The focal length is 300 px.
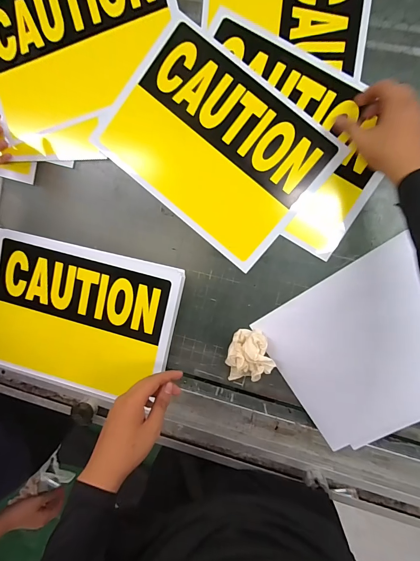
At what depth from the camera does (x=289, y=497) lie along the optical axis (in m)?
0.452

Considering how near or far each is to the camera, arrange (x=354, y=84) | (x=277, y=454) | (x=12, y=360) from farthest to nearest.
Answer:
(x=12, y=360)
(x=277, y=454)
(x=354, y=84)

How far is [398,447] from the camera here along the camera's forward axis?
21.38 inches

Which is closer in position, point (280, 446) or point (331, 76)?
point (331, 76)

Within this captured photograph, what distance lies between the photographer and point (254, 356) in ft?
1.605

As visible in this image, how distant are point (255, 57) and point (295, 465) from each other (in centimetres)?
67.2

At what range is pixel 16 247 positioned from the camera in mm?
556

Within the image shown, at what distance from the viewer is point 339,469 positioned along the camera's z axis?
0.511 meters

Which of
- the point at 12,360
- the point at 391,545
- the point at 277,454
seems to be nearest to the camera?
the point at 277,454

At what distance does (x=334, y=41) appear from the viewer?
0.465 m

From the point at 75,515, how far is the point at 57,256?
39.0 centimetres

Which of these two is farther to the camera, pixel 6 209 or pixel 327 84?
pixel 6 209

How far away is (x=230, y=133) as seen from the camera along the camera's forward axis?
0.496 m

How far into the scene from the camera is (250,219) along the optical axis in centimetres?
50.8

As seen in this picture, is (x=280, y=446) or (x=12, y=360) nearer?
(x=280, y=446)

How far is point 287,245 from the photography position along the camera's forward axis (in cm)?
50.0

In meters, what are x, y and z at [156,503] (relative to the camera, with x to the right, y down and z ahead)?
(-0.082, 0.341, 0.466)

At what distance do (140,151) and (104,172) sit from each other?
0.074 meters

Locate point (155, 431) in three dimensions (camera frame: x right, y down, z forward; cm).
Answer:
(-7.2, 19.9, 40.2)

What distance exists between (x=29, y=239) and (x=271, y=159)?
45.0 cm

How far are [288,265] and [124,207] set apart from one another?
11.82 inches

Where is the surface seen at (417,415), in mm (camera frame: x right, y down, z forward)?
(344, 223, 504)

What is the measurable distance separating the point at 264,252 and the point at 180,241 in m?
0.144
